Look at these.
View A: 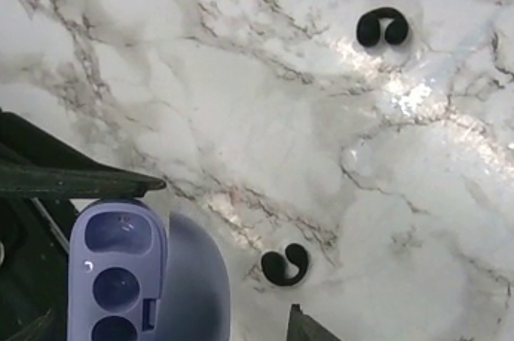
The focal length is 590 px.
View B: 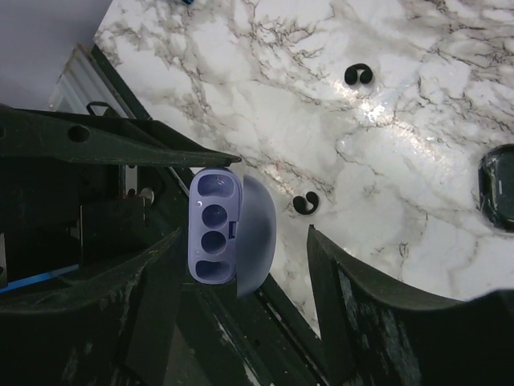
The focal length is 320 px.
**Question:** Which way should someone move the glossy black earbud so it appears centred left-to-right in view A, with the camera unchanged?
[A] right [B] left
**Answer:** [B]

